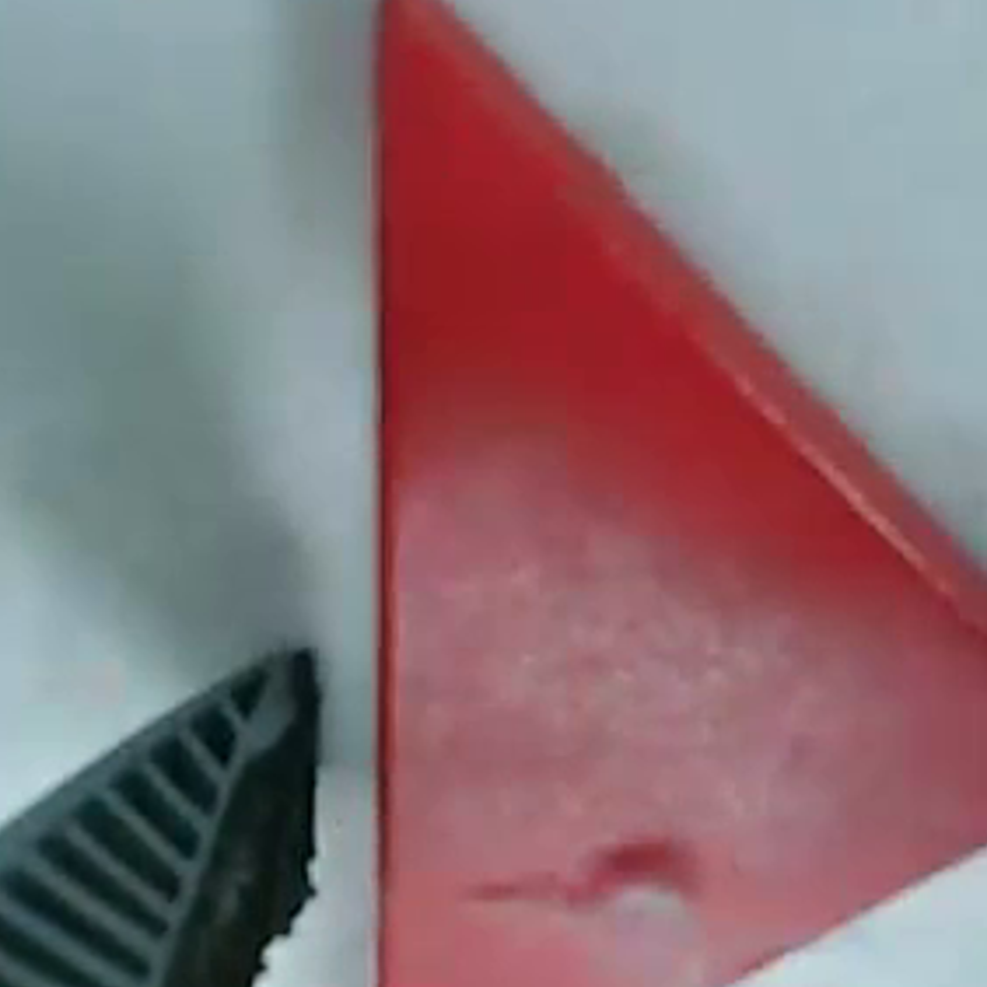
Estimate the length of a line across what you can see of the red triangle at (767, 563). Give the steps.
Actual size ~ 3.8 cm
Edge pixels: (381, 565), (976, 563)
Apparent size = sqrt((976 - 381)**2 + (565 - 563)**2) = 595 px
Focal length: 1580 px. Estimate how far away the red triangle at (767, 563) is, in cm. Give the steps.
Depth = focal length * actual size / apparent size = 1580 * 3.8 / 595 = 10.1 cm
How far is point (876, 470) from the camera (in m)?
0.098
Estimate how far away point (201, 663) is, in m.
0.112
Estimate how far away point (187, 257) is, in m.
0.096
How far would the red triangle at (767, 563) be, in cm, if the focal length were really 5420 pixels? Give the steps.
Depth = focal length * actual size / apparent size = 5420 * 3.8 / 595 = 34.6 cm
